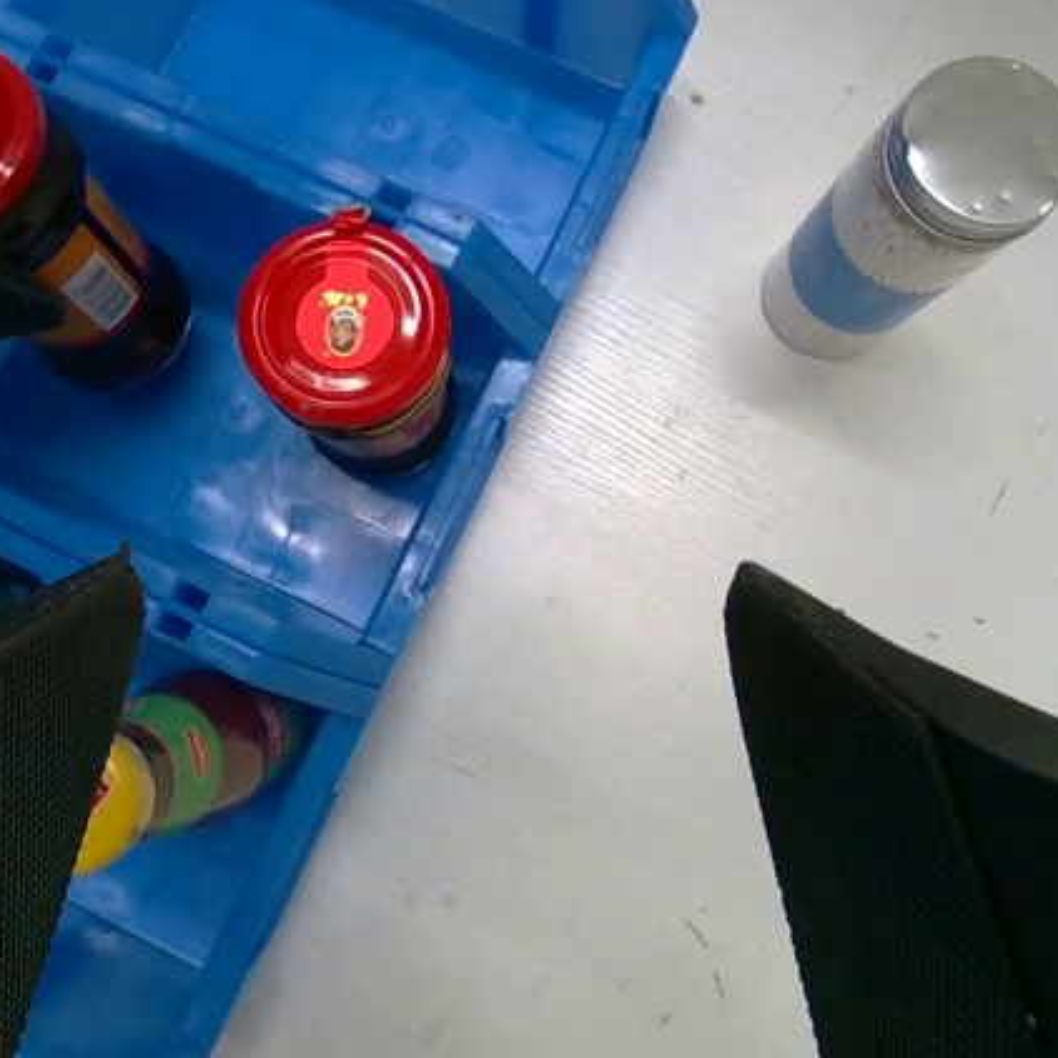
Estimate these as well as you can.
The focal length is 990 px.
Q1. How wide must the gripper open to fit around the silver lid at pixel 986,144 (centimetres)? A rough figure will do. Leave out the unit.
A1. 6

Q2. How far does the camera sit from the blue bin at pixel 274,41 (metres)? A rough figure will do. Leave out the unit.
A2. 0.47

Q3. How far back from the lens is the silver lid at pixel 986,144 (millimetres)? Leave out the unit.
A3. 301

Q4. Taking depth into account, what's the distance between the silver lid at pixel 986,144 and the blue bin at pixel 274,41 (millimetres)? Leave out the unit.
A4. 320

